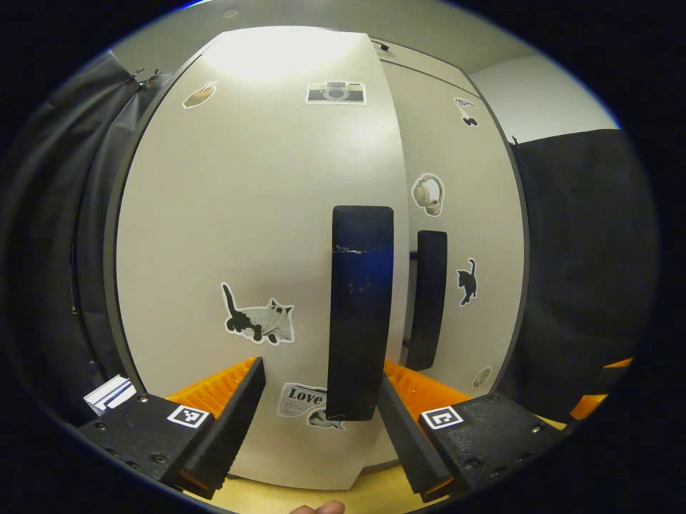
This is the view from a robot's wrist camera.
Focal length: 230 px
camera-to-surface at (483, 295) distance (centimetres): 23
the surface at (440, 234) depth value (centimetres): 18
distance the surface at (440, 234) to the surface at (155, 290) (centimetres): 24
the surface at (423, 358)-the surface at (155, 290) closer to camera: surface at (155, 290)
the surface at (349, 258) or the surface at (464, 278) nearer camera: surface at (349, 258)
the surface at (243, 323) camera range (centimetres): 13
the surface at (243, 323) / the surface at (483, 295) distance (centimetres): 26
